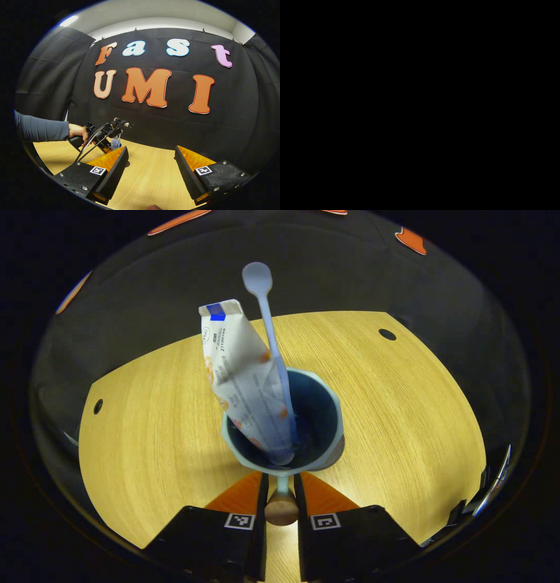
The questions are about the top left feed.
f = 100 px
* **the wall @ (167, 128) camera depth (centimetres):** 61.4
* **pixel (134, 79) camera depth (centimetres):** 68.7
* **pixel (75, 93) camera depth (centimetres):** 86.4
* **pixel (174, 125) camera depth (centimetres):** 59.4
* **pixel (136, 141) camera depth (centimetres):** 71.3
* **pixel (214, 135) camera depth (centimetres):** 46.7
